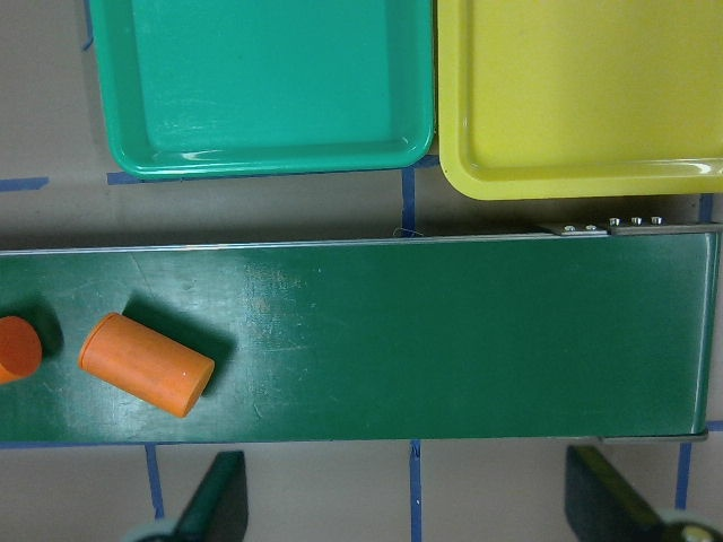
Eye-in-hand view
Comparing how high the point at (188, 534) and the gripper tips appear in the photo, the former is lower.
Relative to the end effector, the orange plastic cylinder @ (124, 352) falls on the left.
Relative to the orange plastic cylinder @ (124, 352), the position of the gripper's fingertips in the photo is lower.
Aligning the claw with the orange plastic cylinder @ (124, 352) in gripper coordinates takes 18 centimetres left and 2 centimetres down.
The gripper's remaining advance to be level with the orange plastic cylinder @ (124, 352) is 20 centimetres.
